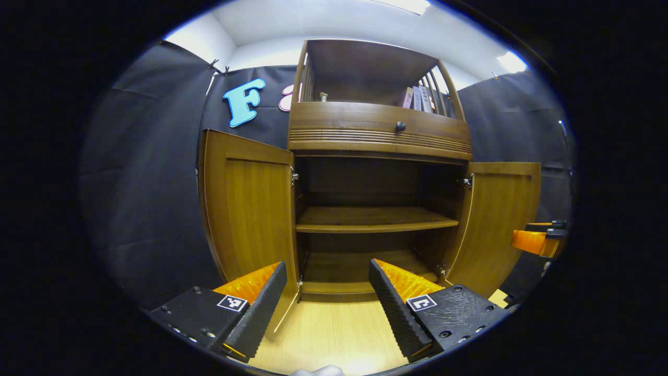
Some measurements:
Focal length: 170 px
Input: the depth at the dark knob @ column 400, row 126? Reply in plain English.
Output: It's about 342mm away.
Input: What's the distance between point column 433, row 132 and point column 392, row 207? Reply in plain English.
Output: That's roughly 377mm.
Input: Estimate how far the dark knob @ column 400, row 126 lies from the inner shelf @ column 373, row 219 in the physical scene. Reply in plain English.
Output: Straight line: 301mm.
